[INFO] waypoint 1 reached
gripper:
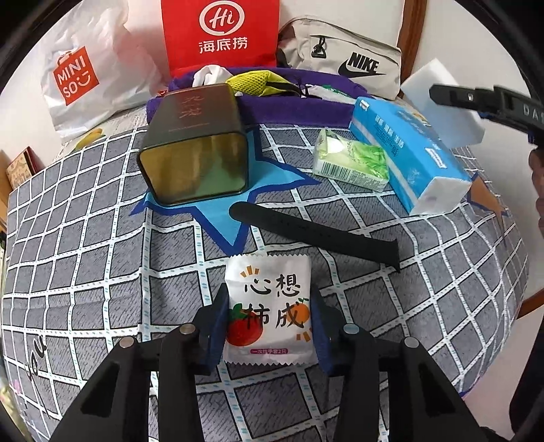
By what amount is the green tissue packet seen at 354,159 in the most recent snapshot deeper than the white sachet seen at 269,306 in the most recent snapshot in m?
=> ~0.078 m
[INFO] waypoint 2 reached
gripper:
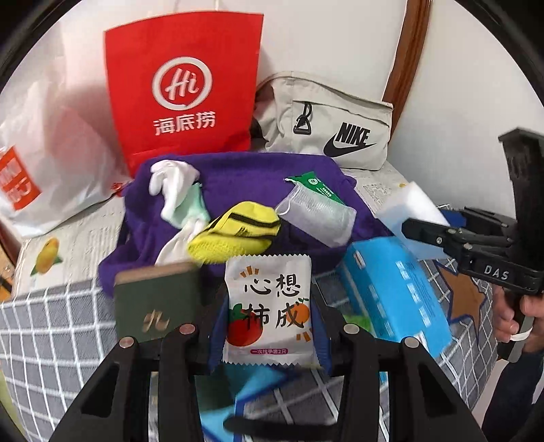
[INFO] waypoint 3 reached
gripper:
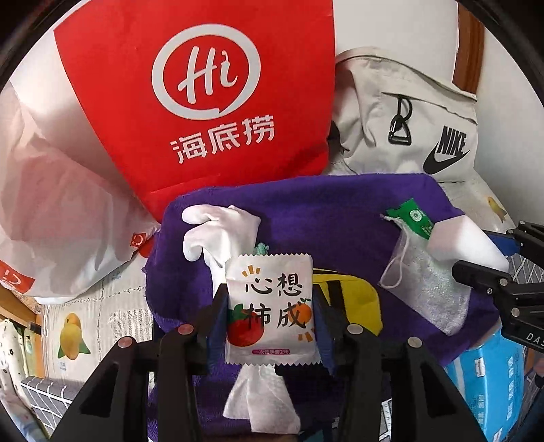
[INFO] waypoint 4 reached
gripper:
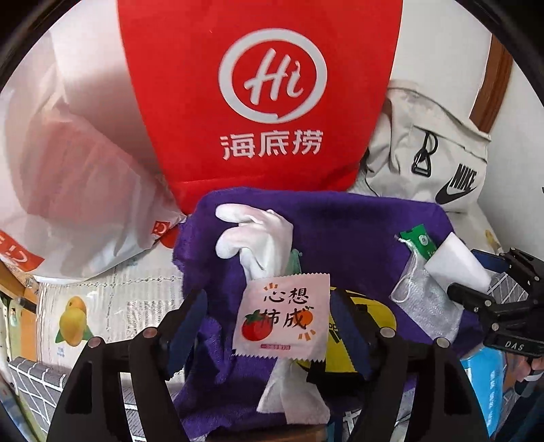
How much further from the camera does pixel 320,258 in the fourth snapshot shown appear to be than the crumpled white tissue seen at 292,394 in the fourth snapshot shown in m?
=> ~0.102 m
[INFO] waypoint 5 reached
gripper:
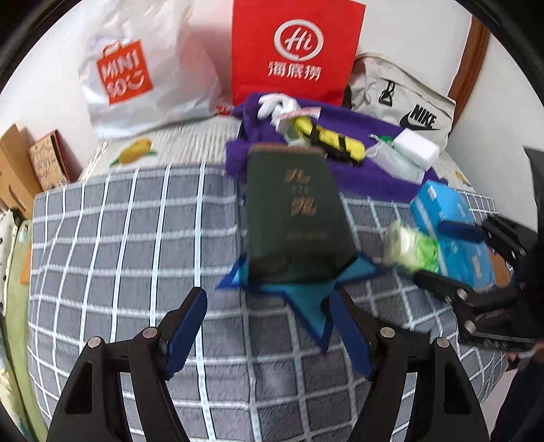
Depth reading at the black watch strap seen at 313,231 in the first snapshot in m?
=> ~0.150 m
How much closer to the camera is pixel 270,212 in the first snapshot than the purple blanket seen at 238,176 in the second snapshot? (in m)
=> 0.174 m
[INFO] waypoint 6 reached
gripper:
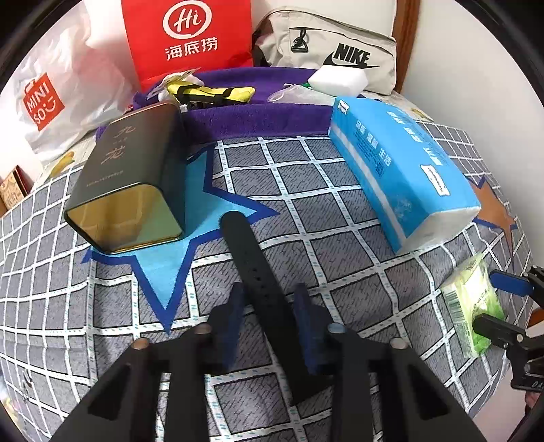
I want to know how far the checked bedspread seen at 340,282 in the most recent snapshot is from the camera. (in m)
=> ~0.127 m
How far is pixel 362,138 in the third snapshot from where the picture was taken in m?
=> ~0.224 m
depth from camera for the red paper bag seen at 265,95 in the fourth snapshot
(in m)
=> ~0.139 m
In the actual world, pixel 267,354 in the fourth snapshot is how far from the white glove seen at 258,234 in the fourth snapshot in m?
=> ~0.091 m
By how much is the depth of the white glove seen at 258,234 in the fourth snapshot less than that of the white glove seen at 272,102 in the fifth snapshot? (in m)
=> 0.116 m
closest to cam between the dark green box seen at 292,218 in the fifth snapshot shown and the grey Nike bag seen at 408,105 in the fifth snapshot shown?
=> The dark green box
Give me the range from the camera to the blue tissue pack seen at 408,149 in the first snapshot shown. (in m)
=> ~0.151 m
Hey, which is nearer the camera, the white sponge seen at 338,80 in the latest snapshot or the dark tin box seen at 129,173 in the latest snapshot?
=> The dark tin box
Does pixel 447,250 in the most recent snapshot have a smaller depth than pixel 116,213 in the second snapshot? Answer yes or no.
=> Yes
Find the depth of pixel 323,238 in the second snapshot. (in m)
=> ~0.264 m
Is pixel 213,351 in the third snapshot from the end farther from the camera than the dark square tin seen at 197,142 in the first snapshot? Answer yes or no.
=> Yes
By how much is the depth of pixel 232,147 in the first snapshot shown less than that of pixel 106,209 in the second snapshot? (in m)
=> 0.123 m
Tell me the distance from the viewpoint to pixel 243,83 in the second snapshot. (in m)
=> ~0.252 m
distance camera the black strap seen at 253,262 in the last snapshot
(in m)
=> ~0.131 m
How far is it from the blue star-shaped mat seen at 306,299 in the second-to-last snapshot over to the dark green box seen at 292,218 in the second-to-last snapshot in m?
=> ~0.078 m
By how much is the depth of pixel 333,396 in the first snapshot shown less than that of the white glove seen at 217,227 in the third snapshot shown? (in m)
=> 0.064 m
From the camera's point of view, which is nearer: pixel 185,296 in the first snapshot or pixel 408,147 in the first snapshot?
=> Pixel 185,296 in the first snapshot
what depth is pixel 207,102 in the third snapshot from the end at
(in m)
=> ~0.135 m
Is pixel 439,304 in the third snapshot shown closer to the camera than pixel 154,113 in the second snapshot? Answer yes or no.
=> Yes
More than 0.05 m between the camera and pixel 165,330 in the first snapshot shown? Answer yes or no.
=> Yes
